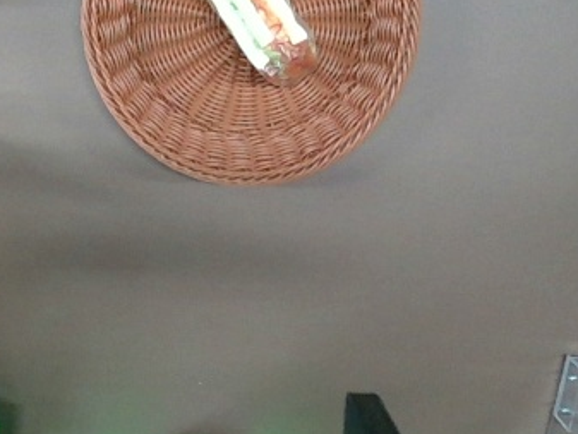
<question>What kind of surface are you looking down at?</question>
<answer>A plain, smooth grey surface</answer>
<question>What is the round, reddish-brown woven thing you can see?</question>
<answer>It is a wicker basket.</answer>
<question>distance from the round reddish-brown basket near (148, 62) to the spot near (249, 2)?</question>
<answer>13.7 centimetres</answer>
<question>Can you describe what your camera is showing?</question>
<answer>A round reddish-brown wicker basket holding a packet with a colourful wrapper sits on a plain grey surface, with a dark object poking in at the bottom edge and a bit of metal at the right.</answer>
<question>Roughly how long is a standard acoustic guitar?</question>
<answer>About one metre</answer>
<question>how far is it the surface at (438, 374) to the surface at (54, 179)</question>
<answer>47.1 centimetres</answer>
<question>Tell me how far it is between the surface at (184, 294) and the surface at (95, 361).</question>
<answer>13.0 centimetres</answer>
